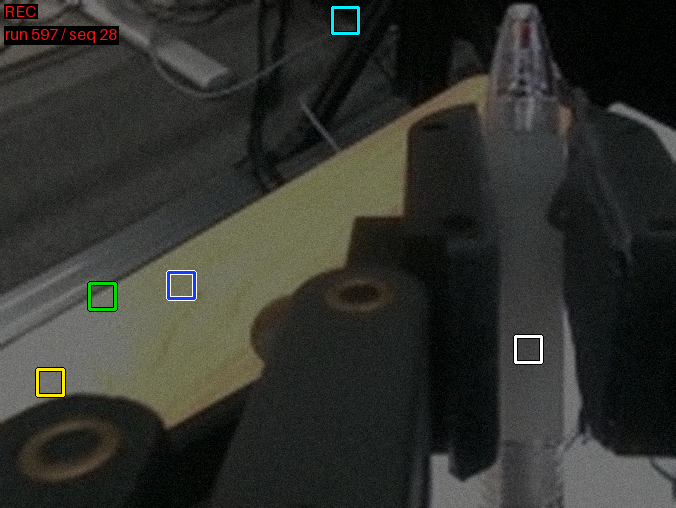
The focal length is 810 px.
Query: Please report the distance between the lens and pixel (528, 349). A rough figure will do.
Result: The depth is 10 cm.
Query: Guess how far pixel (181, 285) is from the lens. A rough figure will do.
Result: Approximately 40 cm.
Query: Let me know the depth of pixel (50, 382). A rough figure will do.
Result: Pixel (50, 382) sits about 36 cm away.
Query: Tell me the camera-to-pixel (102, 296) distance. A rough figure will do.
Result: That's 40 cm.
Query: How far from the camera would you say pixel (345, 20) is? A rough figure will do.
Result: 185 cm.
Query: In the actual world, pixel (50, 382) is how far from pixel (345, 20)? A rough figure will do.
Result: Approximately 160 cm.
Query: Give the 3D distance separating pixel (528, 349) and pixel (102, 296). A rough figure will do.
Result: That's roughly 33 cm.
